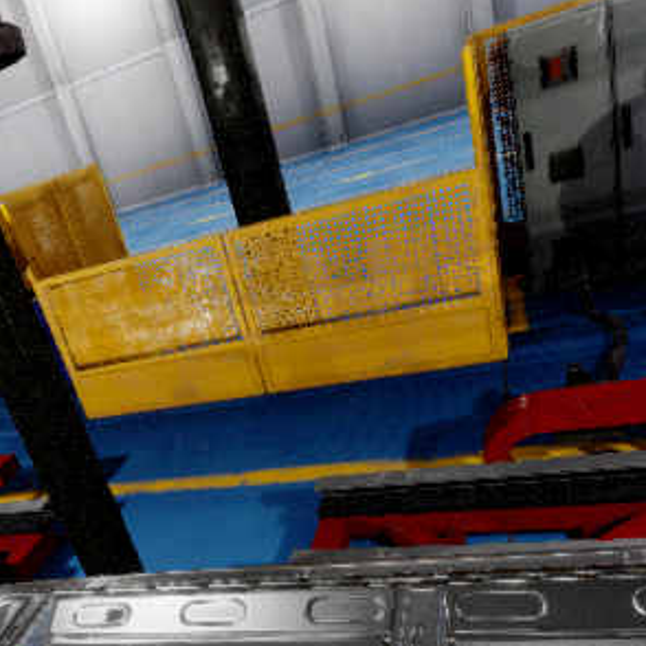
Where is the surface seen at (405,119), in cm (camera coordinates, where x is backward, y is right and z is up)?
(-2152, 197, 532)

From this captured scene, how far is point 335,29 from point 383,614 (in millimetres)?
21531

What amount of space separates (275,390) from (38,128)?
20.2 m

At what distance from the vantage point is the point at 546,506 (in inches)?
148

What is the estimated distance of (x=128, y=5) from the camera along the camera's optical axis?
70.6 feet

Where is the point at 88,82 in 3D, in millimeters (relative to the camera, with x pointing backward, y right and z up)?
(-22444, -7387, 7338)

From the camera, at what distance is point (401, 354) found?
620 centimetres

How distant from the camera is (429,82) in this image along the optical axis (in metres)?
21.1

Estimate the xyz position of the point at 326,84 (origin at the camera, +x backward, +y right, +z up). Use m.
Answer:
(-21.27, -0.17, 6.32)

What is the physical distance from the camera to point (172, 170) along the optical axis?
2300cm

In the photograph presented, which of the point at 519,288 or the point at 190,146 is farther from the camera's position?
the point at 190,146

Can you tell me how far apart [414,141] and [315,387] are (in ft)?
43.8

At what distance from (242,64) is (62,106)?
18348mm

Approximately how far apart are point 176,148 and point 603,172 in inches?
706

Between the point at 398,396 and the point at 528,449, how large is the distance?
4.37 feet

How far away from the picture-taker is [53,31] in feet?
72.4

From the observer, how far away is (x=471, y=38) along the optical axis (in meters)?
6.49

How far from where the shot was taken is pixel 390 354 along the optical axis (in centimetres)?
621

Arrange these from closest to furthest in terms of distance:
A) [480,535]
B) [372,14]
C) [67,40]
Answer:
[480,535] < [372,14] < [67,40]

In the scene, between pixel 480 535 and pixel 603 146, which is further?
pixel 603 146

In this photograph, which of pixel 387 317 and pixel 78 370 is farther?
pixel 78 370

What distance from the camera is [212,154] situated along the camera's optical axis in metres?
22.6

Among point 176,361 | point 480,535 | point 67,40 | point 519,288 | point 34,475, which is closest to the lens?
point 480,535
